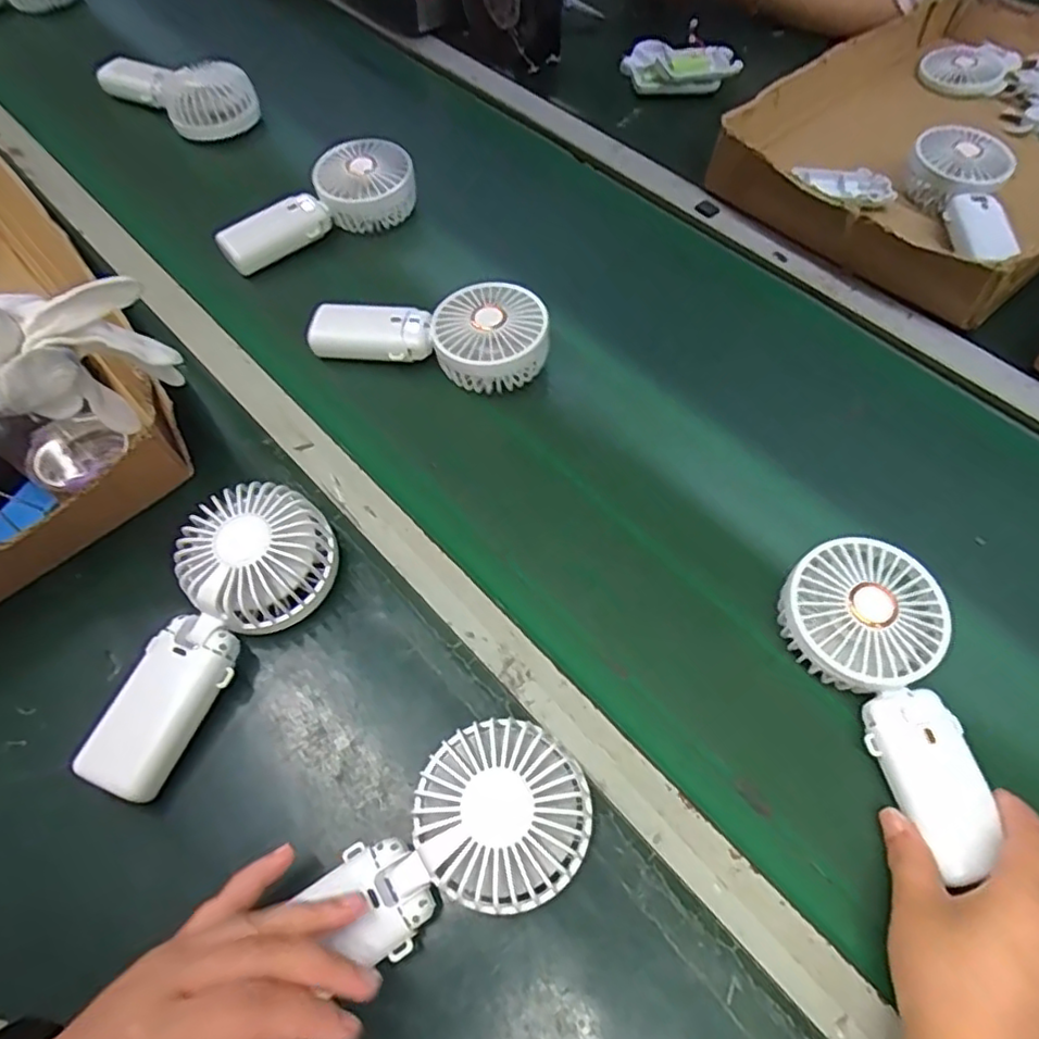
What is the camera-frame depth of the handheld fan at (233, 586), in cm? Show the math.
Opposite edges: (308, 499), (73, 772)
True size across the line of sight: about 20.4 cm
Size in the image = sqrt((308 - 73)^2 + (772 - 499)^2) = 360 px
Focal length: about 660 px
Distance from the camera = focal length * true size / size in the image = 660 * 20.4 / 360 = 37.4 cm
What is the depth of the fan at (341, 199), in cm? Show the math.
Opposite edges: (215, 237), (414, 169)
True size across the line of sight: about 19.0 cm
Size in the image = sqrt((414 - 215)^2 + (237 - 169)^2) = 210 px
Distance from the camera = focal length * true size / size in the image = 660 * 19.0 / 210 = 59.7 cm
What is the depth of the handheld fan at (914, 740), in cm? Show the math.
Opposite edges: (797, 562), (995, 862)
True size across the line of sight: about 20.4 cm
Size in the image = sqrt((995 - 797)^2 + (862 - 562)^2) = 359 px
Distance from the camera = focal length * true size / size in the image = 660 * 20.4 / 359 = 37.5 cm
